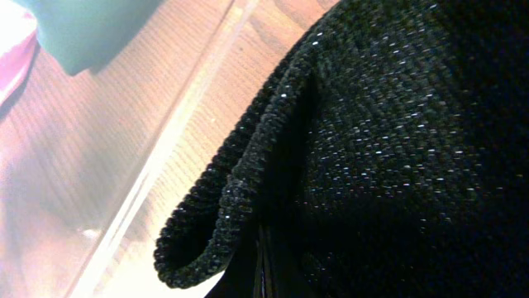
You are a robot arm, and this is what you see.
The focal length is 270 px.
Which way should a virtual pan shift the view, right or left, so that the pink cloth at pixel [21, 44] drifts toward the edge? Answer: right
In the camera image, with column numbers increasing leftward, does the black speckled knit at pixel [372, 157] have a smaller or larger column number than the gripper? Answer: smaller
